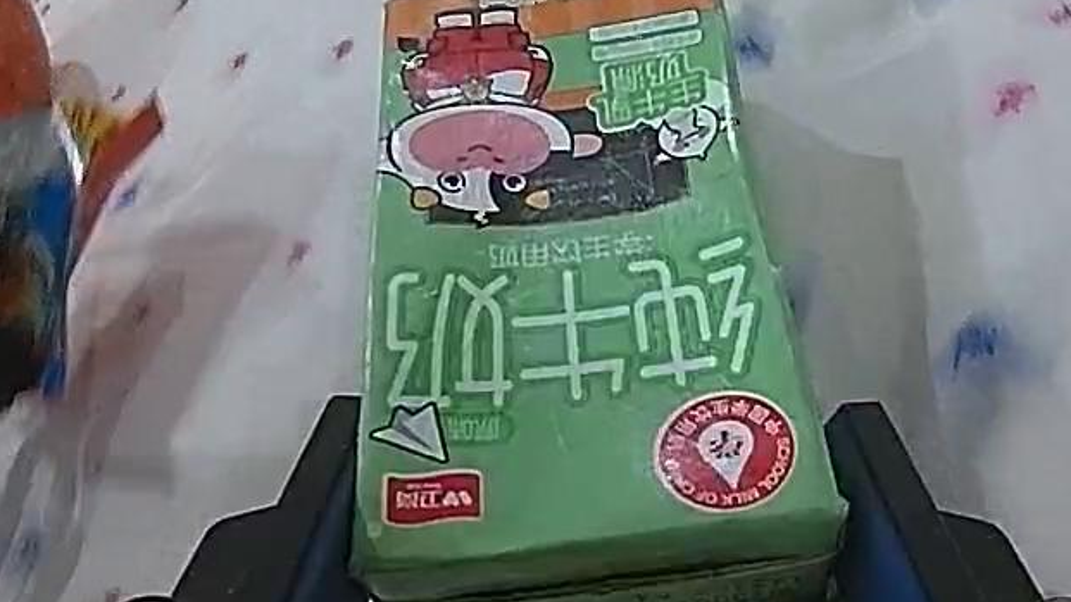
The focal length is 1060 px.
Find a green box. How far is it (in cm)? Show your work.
Location: (588, 409)
Endpoints: (370, 334), (774, 276)
Span in the image = √((774 - 370)² + (334 - 276)²) = 408 px
True span ≈ 4.5 cm
Depth = focal length · true span / span in the image = 1060 · 4.5 / 408 = 11.7 cm
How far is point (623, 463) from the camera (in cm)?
10.1
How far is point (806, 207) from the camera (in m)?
0.150
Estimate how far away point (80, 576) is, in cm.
16.9
